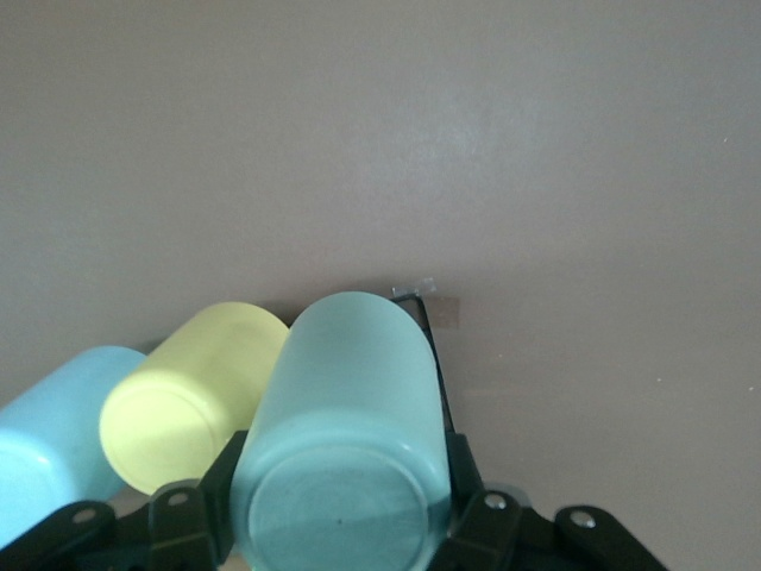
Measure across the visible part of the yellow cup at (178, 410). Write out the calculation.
True size ≈ 10.0 cm
Endpoints: (117, 472), (274, 316)
Size in the image = √((274 - 117)² + (472 - 316)²) = 221 px
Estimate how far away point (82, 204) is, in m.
0.33
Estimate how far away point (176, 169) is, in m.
0.33
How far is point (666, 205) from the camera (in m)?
0.33
